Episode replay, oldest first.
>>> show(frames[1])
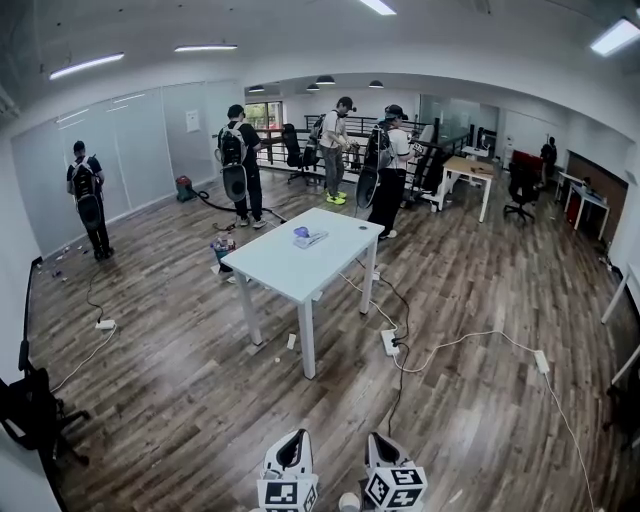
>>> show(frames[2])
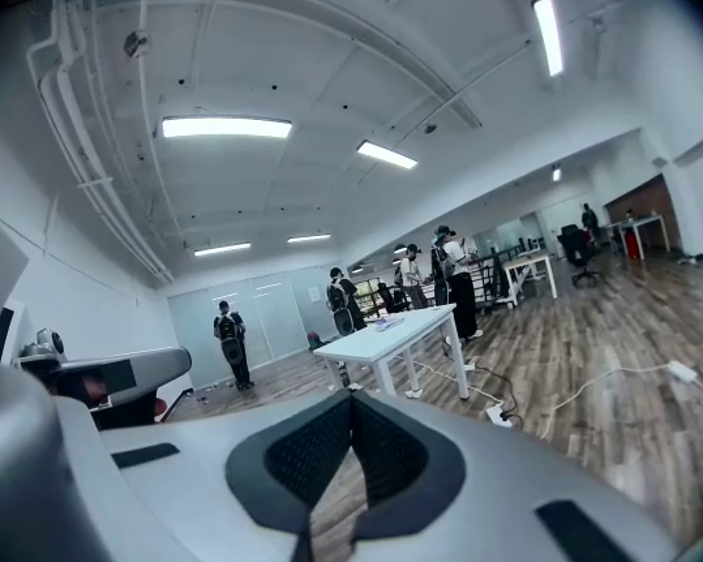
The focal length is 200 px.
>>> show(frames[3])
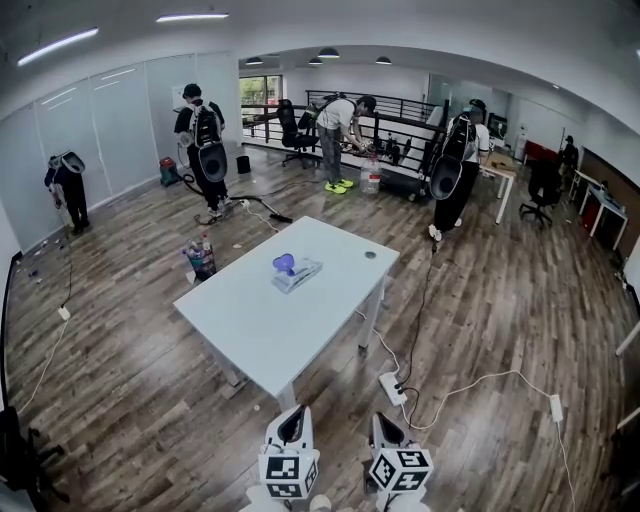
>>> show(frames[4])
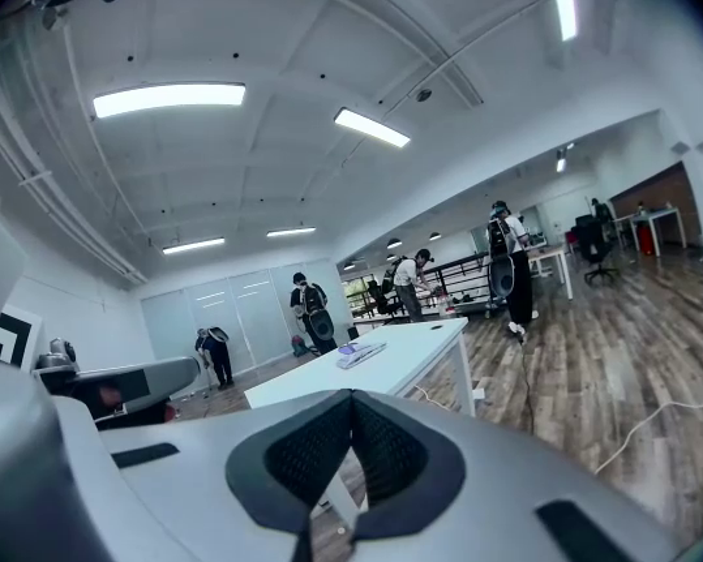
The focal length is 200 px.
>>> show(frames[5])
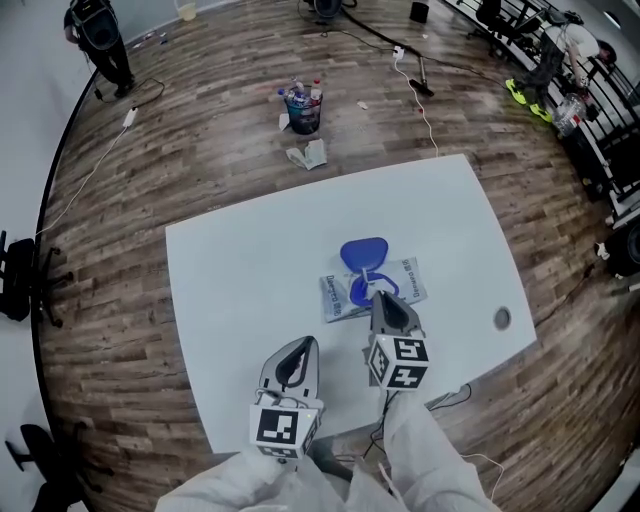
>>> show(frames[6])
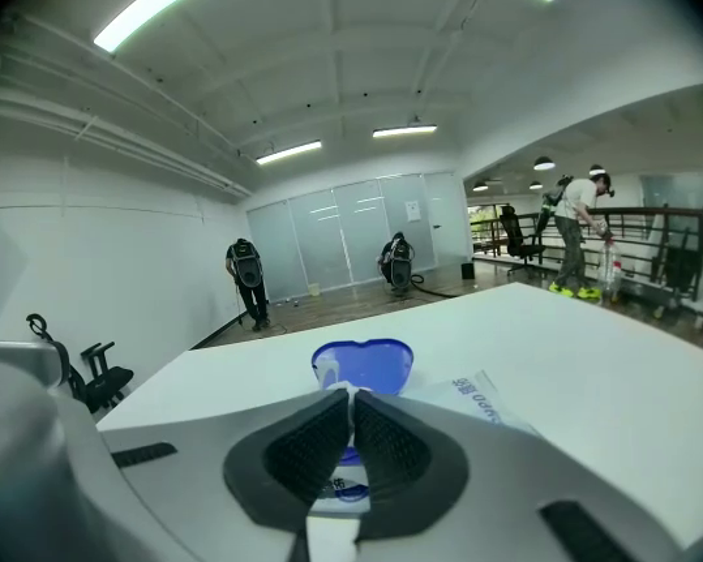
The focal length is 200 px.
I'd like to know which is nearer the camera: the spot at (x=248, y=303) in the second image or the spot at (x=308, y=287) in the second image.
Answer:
spot at (x=248, y=303) in the second image
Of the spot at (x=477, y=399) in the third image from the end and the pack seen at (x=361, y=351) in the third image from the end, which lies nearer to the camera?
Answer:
pack seen at (x=361, y=351) in the third image from the end
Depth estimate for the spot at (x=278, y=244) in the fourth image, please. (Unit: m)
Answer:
5.13
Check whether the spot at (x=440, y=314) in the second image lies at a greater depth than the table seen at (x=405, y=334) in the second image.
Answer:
Yes.
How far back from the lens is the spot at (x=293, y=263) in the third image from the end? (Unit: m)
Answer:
5.23
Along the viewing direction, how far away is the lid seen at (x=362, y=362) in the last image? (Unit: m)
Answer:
0.20
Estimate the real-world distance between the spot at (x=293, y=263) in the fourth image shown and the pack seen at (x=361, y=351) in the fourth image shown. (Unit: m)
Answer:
4.84
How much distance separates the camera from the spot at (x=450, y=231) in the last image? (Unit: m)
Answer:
4.27
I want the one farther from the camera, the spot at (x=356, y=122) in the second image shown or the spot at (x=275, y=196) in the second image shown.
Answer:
spot at (x=275, y=196) in the second image shown
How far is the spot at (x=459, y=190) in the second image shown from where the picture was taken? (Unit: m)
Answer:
3.27
